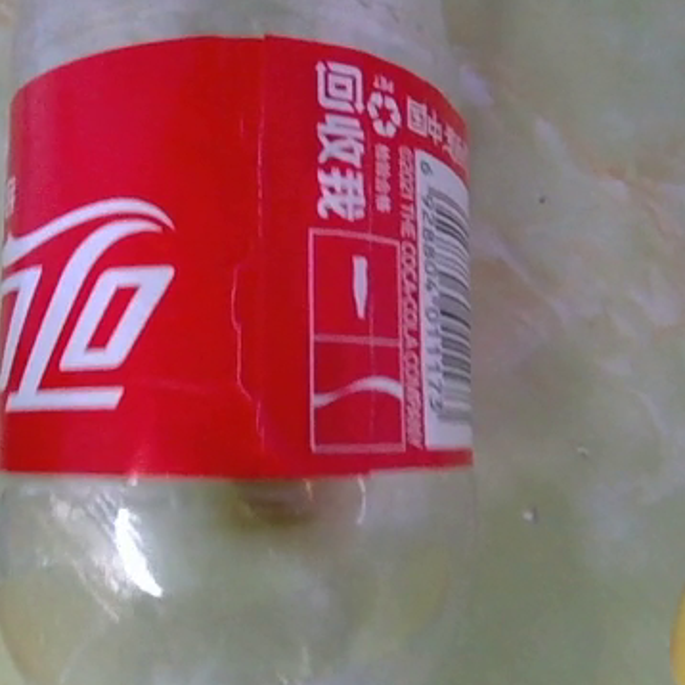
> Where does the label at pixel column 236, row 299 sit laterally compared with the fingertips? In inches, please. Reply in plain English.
Just about 0.3 in to the left.
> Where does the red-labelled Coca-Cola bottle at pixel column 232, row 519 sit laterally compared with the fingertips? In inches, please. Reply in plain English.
Just about 0.4 in to the left.
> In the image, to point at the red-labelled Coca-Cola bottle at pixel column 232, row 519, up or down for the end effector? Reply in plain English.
The answer is up.
